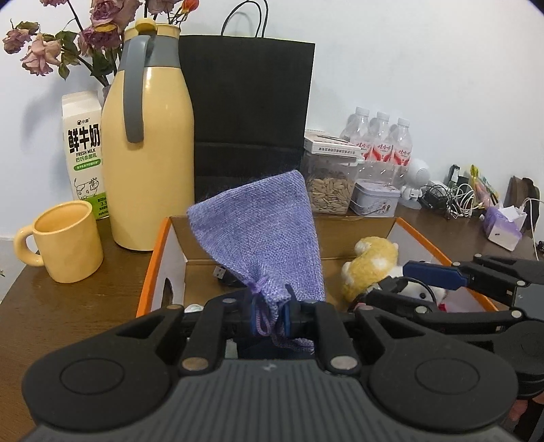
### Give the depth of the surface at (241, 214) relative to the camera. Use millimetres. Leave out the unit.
163

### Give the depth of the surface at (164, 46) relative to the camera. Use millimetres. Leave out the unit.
238

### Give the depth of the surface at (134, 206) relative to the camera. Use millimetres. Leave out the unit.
295

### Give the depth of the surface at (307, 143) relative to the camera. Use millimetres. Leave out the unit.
421

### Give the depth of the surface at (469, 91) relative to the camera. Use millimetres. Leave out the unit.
533

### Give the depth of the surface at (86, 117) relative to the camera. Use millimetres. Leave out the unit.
301

